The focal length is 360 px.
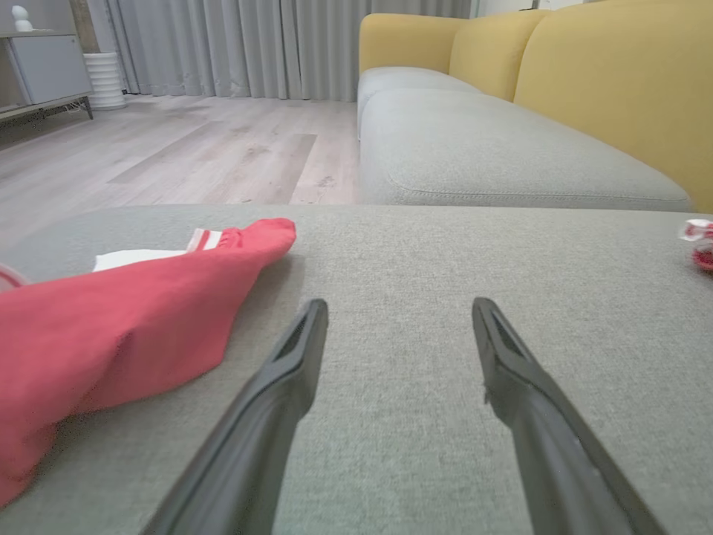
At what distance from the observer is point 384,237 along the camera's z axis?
29.9 centimetres

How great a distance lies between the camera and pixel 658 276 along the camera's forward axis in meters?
0.237

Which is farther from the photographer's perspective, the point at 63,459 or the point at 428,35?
the point at 428,35

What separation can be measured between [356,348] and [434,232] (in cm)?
15.2

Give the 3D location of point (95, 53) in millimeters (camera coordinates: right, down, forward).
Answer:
(-1704, -1400, 2546)

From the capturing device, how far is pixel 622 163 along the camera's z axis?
24.73 inches

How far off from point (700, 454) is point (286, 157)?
1.873 m

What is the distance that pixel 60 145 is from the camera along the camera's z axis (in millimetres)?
1955

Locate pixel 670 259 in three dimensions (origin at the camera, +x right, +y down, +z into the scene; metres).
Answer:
(0.249, -0.007, 0.258)

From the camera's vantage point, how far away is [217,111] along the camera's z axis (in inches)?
107.69

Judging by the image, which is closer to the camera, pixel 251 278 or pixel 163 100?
pixel 251 278

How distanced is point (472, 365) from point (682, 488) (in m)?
0.097

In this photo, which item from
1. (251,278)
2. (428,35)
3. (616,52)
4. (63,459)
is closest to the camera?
(63,459)

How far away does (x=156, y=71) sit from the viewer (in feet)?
10.723

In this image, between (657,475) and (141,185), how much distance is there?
5.534ft

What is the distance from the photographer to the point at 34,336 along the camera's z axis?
0.127 m

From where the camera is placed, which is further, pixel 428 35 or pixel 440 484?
pixel 428 35

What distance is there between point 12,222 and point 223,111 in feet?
5.985

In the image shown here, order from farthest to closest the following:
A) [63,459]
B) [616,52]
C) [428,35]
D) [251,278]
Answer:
[428,35] > [616,52] > [251,278] > [63,459]

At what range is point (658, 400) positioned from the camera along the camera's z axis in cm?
15.2

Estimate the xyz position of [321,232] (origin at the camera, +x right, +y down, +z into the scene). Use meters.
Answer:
(-0.028, -0.029, 0.312)

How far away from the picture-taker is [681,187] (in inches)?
23.08

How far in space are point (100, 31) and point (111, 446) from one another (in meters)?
3.897
